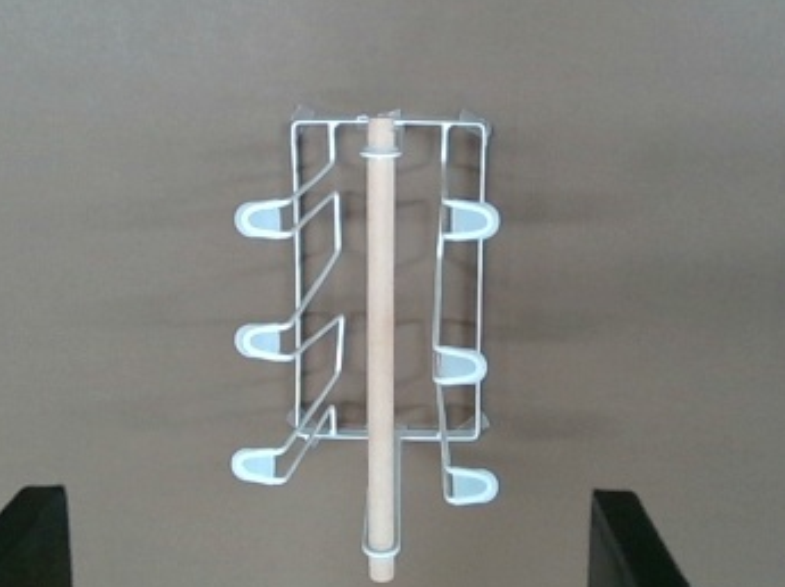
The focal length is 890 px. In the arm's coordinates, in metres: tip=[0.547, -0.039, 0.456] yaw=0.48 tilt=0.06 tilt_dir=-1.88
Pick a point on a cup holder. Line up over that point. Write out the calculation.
Cup holder: at (374, 340)
Where the gripper would land: (387, 261)
Error right in the image: about -0.007 m
Error up in the image: about -0.040 m
Image right, in the arm's axes = (cos(yaw), sin(yaw)) = (cos(0.48), sin(0.48)) = (0.887, 0.462)
Image up, in the arm's axes = (-sin(yaw), cos(yaw)) = (-0.462, 0.887)
Move = error right * image right + error up * image up = -0.007 * (0.887, 0.462) + (-0.040) * (-0.462, 0.887) = (0.012, -0.039) m
New position = tip + move = (0.547, -0.039) + (0.012, -0.039) = (0.559, -0.078) m
Distance to move = sqrt(0.012^2 + (-0.039)^2) = 0.041 m
Lined up to begin with (within 0.02 m)? 0.041 >= 0.02, so no
